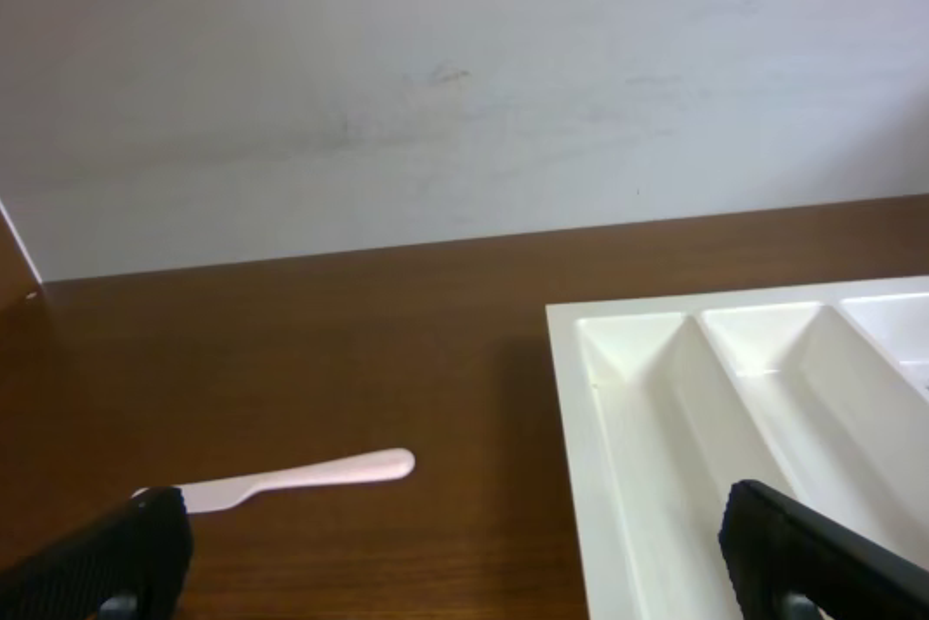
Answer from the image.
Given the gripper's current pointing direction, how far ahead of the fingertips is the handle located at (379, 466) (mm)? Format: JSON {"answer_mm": 188}
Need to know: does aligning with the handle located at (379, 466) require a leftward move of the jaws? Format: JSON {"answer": true}
